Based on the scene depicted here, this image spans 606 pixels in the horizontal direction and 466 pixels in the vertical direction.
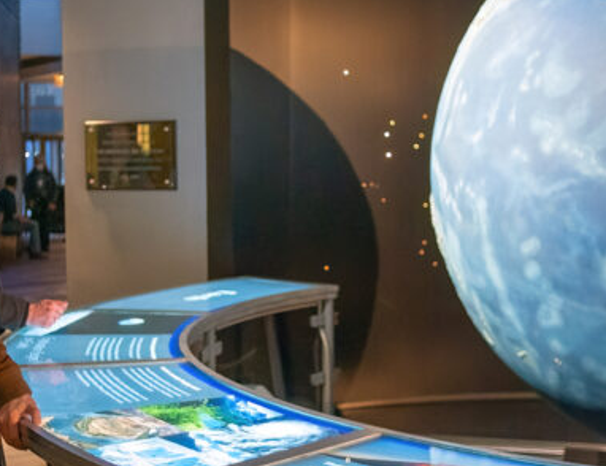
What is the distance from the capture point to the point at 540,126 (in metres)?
2.52

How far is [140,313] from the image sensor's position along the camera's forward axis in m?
4.01

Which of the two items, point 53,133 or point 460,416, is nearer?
point 460,416

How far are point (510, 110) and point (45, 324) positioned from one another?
1578 mm

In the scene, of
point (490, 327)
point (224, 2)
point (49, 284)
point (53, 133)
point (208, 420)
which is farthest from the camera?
point (53, 133)

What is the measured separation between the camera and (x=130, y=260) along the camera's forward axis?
590 cm

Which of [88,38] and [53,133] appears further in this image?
[53,133]

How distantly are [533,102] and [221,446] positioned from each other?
1.18 m

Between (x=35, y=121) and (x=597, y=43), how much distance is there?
2446 cm

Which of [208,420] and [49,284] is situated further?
[49,284]

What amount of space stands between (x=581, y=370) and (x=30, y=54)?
68.7 ft

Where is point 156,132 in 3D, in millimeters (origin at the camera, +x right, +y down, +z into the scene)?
(-880, -605, 5774)

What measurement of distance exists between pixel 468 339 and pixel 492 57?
367 cm

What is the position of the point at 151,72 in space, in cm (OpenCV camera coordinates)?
(-91, -97, 576)

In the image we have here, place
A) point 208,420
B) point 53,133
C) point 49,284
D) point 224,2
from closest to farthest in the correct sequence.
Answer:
point 208,420 < point 224,2 < point 49,284 < point 53,133

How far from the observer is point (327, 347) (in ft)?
16.9

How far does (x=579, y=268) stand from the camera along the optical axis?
2461 mm

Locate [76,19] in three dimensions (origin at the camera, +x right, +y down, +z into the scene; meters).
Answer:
(-1.39, -1.31, 5.85)

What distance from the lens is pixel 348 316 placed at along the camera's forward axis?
6.03 m

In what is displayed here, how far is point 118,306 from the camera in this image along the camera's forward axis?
417 centimetres

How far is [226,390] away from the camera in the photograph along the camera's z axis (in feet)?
8.85

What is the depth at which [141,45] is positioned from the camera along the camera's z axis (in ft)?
18.9

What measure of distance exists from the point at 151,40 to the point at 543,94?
144 inches
